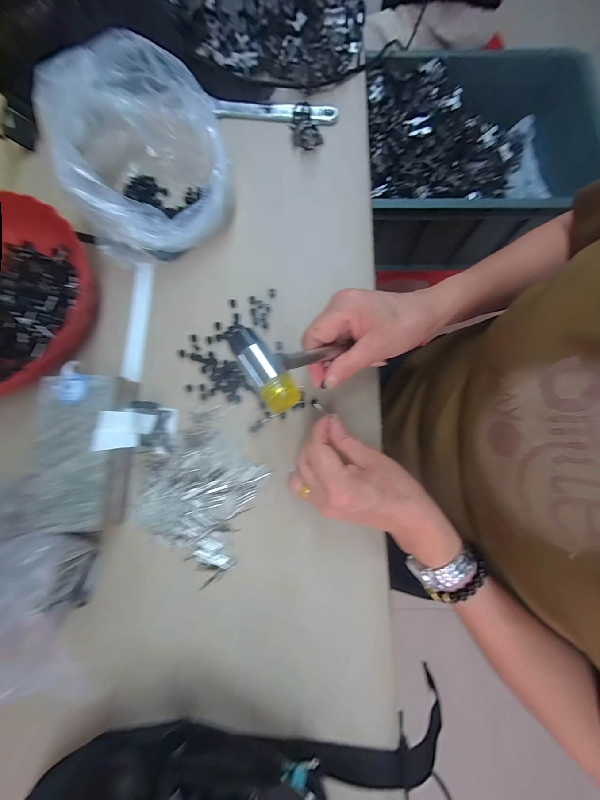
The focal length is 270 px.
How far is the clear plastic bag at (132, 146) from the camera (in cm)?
31.1
